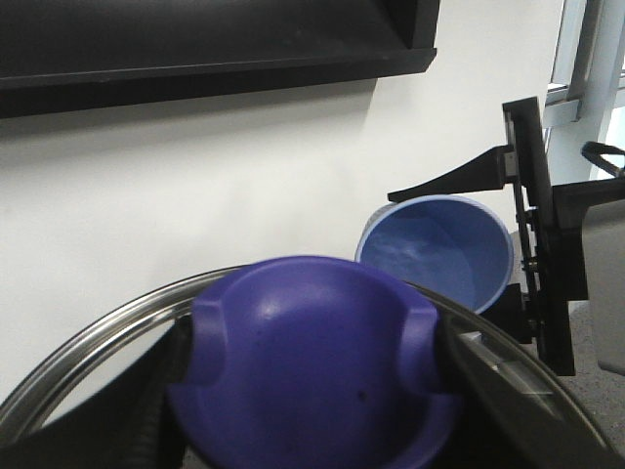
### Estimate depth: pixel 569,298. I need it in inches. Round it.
10 inches

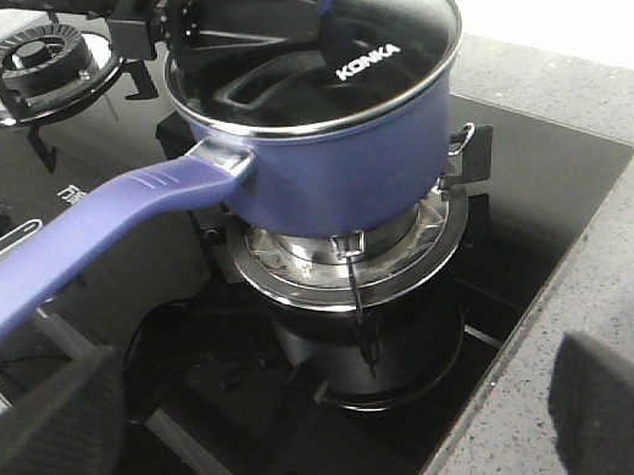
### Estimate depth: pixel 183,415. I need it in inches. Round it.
14 inches

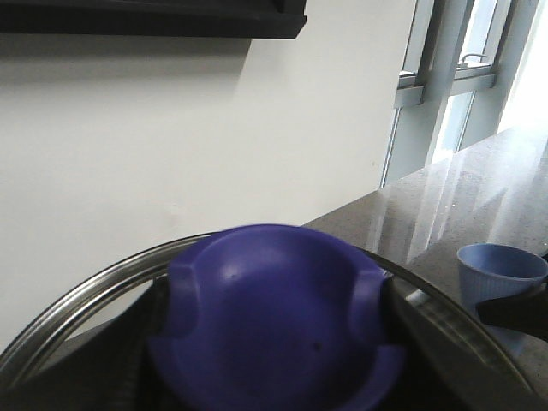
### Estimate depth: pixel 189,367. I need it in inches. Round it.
4 inches

